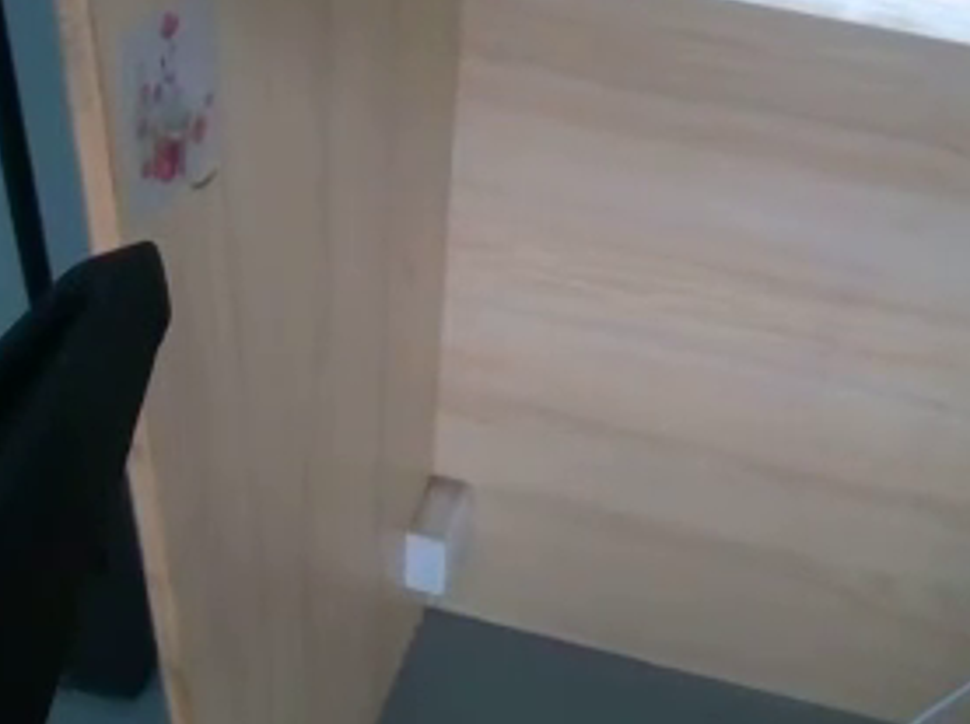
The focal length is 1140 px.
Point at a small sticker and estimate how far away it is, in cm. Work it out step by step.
Location: (166, 99)
Edge pixels: (166, 12), (166, 204)
Size in pixels = 204 - 12 = 192 px
Actual size ≈ 8.4 cm
Distance from the camera = focal length * actual size / size in pixels = 1140 * 8.4 / 192 = 49.9 cm
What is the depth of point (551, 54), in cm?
81.8
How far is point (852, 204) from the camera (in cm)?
84.2
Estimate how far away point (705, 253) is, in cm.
89.2
